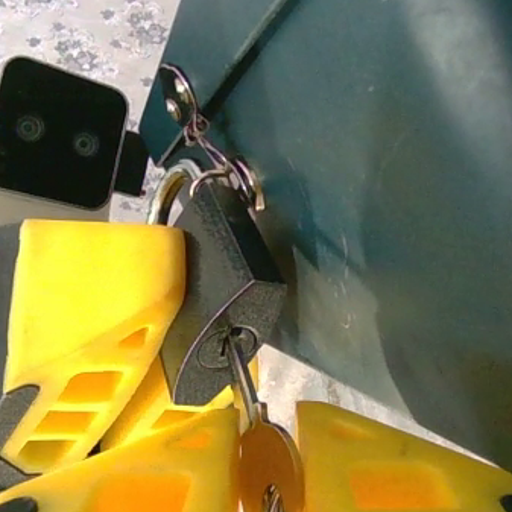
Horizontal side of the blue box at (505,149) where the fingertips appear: left
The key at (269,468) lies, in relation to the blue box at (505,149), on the left side of it in the image.
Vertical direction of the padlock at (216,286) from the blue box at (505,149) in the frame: down
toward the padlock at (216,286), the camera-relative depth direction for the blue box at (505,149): farther
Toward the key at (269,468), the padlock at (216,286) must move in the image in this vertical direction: down.
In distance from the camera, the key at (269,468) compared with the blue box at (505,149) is farther.
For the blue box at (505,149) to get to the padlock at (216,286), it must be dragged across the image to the left.
